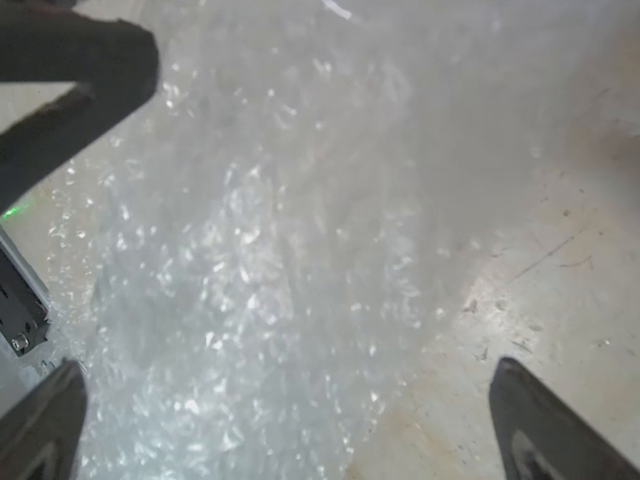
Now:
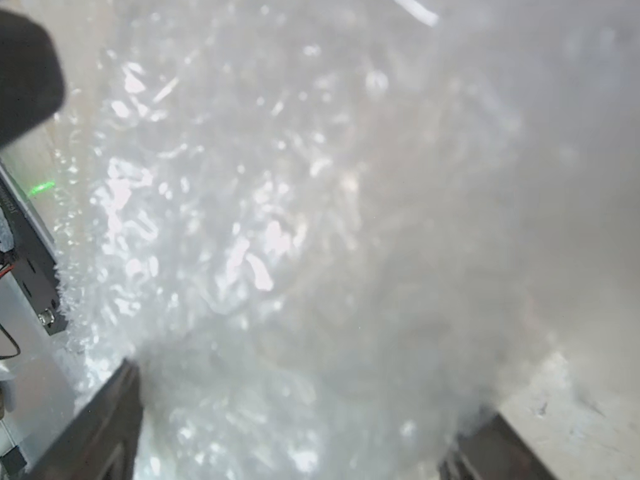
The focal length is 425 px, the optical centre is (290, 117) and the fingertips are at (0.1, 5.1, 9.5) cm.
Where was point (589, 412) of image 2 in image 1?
[520, 350]
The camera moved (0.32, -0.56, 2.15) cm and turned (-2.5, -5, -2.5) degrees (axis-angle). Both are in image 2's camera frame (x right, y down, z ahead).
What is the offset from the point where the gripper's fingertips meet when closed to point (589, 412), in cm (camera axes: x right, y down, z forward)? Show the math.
Same point in image 1: (520, 350)
Lens distortion: small
Without the rotation = (520, 350) rotated by (2.5, 5, 2.5) degrees = (554, 348)
Shift in y = 348 − 412 = -64 px
Pixels from centre = 348 − 117 = 231 px
Depth = (focal length × move down − pixels from centre × move ahead) ÷ shift = (425 × (-0.56) − 231 × 2.15) ÷ (-64) = (-238 − 496.65) ÷ (-64) = -734.65 ÷ (-64) = 11.5 cm
Right of the camera ≈ 8.1 cm
Down from the camera ≈ 7.4 cm
From the fingertips = (right, down, depth) − fingertips = (8.1, 7.4, 11.5) − (0.1, 5.1, 9.5) = (8.0, 2.3, 2.0) cm
If I closed now, would that point be between the fingertips? no
